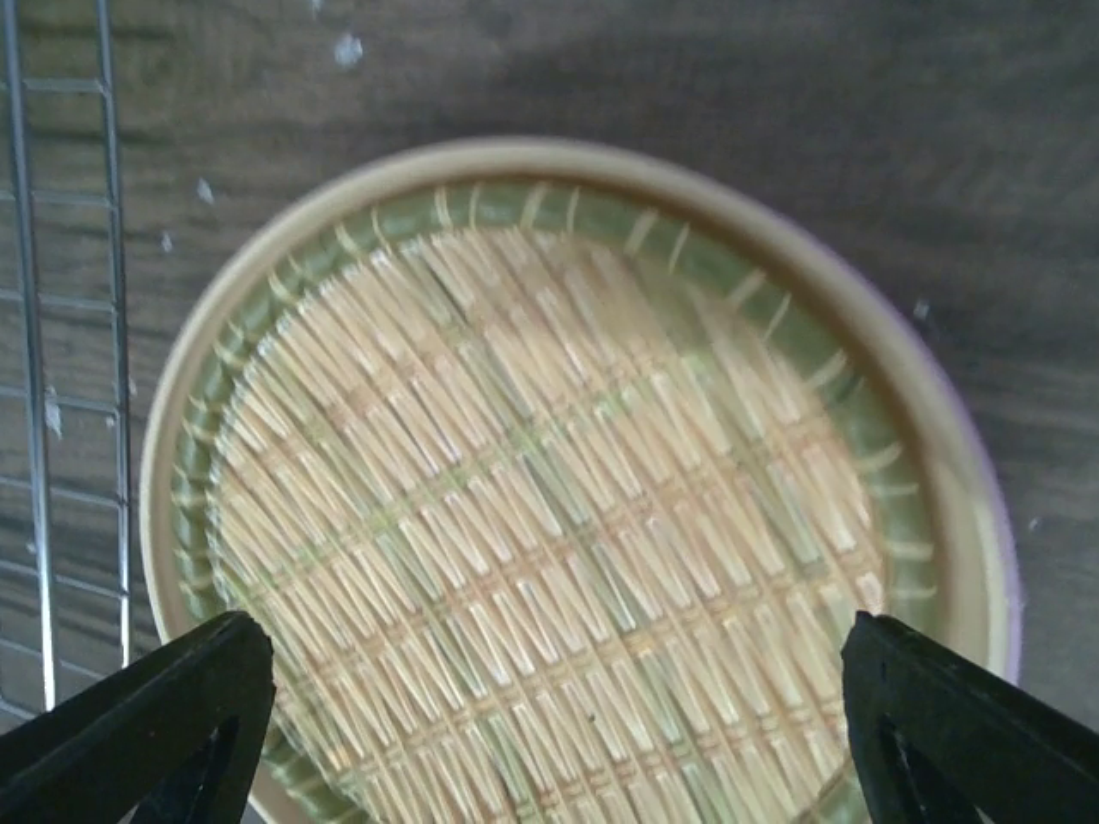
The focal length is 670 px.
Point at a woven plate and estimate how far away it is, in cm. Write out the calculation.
Pixel: (555, 455)
Opposite edges: (143, 479), (991, 483)
Span in the image = √((991 - 143)² + (483 - 479)²) = 848 px
Real span ≈ 19.0 cm
Depth = focal length × real span / span in the image = 670 × 19.0 / 848 = 15.0 cm
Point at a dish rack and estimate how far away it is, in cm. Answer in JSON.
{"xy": [40, 587], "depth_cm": 26.5}
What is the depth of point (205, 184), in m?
0.20
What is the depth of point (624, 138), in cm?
16.0
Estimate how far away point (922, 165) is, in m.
0.14
